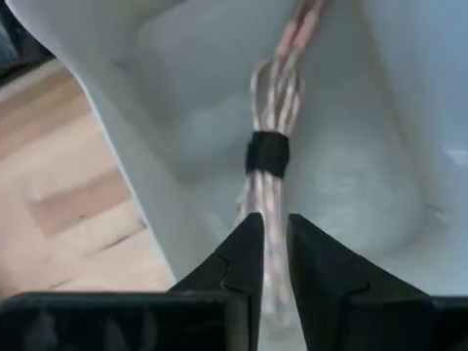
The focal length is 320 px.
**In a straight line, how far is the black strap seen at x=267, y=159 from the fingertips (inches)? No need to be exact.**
approximately 3 inches

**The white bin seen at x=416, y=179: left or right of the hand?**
right

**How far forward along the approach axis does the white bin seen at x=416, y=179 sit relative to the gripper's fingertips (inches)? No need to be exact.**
approximately 3 inches

